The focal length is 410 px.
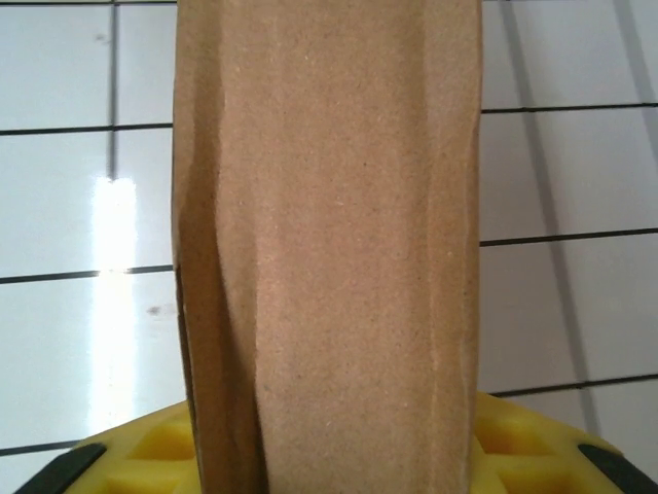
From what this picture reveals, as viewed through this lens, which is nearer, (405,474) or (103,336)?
(405,474)

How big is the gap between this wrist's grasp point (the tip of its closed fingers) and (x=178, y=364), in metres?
0.185

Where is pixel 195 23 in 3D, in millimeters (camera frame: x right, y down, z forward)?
(-22, -37, 66)

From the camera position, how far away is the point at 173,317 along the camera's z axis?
0.831ft

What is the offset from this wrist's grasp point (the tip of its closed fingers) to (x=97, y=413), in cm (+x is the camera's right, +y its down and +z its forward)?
(-14.0, 6.2, 14.6)

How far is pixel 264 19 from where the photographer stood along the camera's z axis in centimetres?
6.7

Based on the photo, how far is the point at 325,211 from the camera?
66 mm

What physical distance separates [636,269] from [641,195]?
0.057 metres

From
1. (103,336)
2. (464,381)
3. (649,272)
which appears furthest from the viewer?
(649,272)

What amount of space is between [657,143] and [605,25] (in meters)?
0.106

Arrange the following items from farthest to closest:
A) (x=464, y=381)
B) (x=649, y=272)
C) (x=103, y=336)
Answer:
(x=649, y=272) > (x=103, y=336) > (x=464, y=381)

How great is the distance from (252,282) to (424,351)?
1.14 inches

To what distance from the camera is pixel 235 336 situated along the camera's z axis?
0.210 feet

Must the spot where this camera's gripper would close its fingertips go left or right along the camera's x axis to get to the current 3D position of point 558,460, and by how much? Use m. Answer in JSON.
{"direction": "right", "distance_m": 0.031}

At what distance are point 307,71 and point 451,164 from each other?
0.028 metres

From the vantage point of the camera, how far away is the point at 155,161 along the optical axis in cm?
27.2

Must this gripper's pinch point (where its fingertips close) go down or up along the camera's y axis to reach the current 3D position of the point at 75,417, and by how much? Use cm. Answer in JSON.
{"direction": "down", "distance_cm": 6.4}

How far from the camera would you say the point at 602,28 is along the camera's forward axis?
0.325 metres

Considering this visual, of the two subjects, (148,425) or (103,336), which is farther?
(103,336)

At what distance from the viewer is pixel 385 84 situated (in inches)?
2.58

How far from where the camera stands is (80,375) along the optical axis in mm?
242

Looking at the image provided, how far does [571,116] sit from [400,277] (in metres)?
0.317

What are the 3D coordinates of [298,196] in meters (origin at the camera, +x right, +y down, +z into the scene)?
(-0.005, -0.009, 0.066)

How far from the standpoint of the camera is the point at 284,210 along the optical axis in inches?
2.60

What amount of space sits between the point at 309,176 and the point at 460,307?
0.031 m

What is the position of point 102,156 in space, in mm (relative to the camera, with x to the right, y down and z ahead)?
(-152, -63, 270)

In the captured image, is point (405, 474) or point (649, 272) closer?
point (405, 474)
